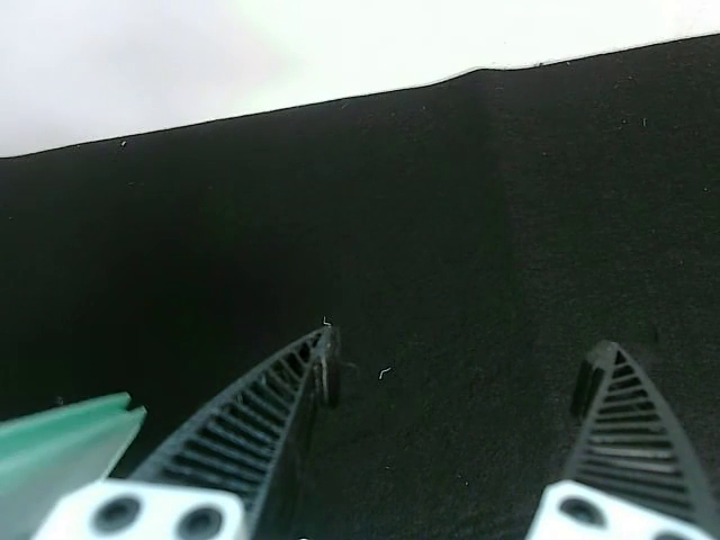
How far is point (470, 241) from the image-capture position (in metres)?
0.344

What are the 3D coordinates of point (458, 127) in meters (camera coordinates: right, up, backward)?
(0.075, 0.098, -0.378)

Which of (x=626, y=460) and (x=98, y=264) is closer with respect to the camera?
(x=626, y=460)

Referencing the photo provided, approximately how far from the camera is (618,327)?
0.306 meters

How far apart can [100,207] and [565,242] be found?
0.352 meters

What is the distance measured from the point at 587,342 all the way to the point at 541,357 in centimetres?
2.8

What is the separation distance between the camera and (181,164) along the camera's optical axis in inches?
16.28

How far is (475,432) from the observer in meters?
0.299

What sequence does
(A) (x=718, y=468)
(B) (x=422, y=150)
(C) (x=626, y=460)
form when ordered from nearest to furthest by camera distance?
(C) (x=626, y=460) → (A) (x=718, y=468) → (B) (x=422, y=150)

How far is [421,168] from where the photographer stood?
371 millimetres

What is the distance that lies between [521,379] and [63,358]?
0.316m

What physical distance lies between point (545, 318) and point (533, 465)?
0.085 meters

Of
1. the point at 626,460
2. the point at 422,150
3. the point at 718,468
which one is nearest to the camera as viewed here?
the point at 626,460

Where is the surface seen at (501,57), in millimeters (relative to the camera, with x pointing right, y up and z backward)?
(109, 153, -387)

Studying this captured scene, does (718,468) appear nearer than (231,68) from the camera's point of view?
Yes

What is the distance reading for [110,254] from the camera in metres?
0.395

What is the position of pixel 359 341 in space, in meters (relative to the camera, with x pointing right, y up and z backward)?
(0.002, -0.053, -0.332)

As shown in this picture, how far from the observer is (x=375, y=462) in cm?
30.3

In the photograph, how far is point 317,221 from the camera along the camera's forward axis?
371mm

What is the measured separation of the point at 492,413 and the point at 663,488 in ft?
0.760

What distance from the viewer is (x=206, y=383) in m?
0.342

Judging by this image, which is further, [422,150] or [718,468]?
[422,150]
